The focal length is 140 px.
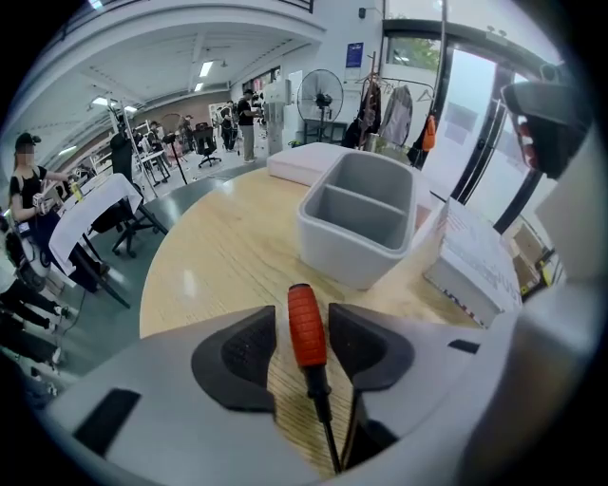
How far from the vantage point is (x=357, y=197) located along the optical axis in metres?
0.130

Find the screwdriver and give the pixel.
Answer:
(308, 327)

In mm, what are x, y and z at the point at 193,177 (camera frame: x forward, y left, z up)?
(2568, 2406, 1367)

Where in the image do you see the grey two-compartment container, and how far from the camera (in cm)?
[361,214], 13.9 cm

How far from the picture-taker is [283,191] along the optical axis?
0.269m

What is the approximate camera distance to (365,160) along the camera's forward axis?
15.3 cm

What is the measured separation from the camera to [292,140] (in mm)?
2485

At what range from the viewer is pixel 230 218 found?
0.208 meters

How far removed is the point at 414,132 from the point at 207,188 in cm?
306.1

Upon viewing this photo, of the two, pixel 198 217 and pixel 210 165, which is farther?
pixel 210 165

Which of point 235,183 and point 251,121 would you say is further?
point 251,121

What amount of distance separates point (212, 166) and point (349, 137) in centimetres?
314.7

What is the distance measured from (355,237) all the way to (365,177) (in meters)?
0.114

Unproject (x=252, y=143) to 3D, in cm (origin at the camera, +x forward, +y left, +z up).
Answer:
(283.1, 114.6, 218.1)

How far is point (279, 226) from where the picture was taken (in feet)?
0.652

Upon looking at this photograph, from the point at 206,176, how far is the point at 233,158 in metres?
1.088

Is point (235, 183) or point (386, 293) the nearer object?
point (386, 293)

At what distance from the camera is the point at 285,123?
2391 mm

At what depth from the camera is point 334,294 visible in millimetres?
132
